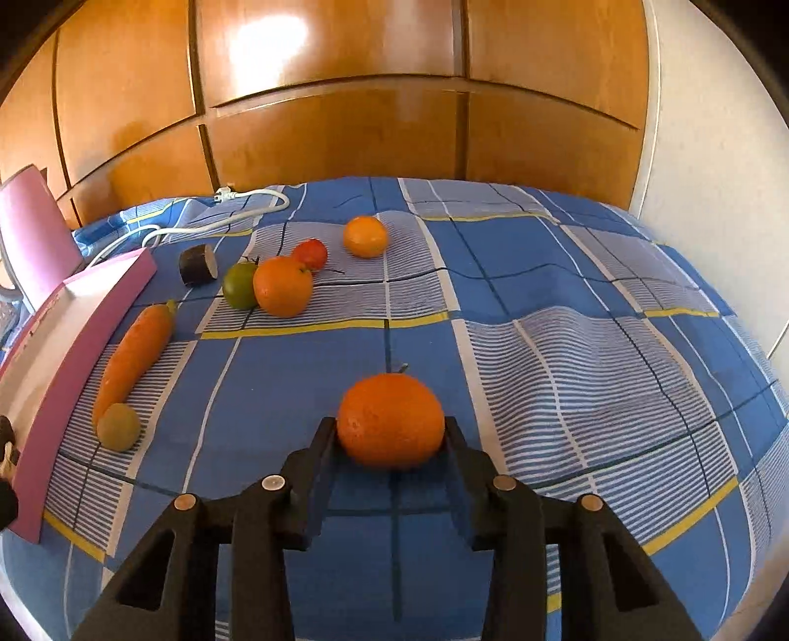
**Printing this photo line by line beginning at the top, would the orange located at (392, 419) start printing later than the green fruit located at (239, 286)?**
Yes.

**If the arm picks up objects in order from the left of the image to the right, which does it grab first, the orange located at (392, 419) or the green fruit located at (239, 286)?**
The green fruit.

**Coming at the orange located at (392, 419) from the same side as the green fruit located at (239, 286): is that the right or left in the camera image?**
Left.

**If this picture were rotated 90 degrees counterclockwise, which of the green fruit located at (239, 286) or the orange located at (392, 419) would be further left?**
The green fruit.

